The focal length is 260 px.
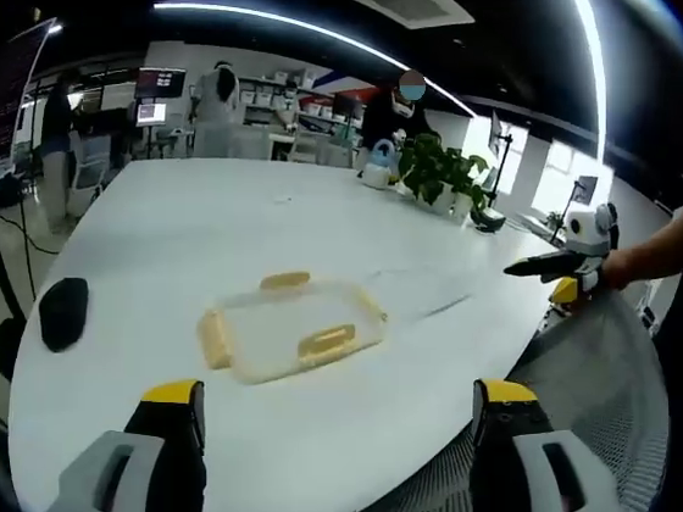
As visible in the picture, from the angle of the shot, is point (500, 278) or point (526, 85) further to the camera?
point (526, 85)

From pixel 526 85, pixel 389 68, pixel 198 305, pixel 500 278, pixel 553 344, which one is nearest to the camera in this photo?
pixel 198 305

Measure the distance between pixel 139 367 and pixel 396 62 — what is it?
5.681 meters

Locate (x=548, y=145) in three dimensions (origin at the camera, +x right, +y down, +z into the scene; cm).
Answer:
(433.6, -238.9, 379.0)

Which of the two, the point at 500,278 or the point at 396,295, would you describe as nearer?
the point at 396,295

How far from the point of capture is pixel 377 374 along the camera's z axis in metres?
0.225

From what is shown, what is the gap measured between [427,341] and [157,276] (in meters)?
0.339

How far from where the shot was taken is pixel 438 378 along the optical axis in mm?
233

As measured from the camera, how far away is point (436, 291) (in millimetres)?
394

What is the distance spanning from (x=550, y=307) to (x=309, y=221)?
0.595 m

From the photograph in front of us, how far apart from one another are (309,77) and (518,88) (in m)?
4.371

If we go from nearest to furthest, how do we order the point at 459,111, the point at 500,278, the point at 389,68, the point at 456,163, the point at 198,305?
1. the point at 198,305
2. the point at 500,278
3. the point at 456,163
4. the point at 389,68
5. the point at 459,111

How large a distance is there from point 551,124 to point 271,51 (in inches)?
242.61

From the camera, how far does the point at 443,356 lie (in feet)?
0.864

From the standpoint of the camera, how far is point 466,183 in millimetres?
828

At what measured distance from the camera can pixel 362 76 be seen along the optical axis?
4.739m

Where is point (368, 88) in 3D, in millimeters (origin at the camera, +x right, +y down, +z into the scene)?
(591, -3832, 5001)

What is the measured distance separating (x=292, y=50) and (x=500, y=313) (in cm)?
594.7

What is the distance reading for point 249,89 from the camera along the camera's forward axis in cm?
438.1

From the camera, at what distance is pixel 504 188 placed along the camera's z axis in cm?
472.6

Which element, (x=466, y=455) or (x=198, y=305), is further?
(x=198, y=305)

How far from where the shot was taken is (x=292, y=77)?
4587 mm

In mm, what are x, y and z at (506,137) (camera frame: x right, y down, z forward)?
(1489, -1098, 1822)
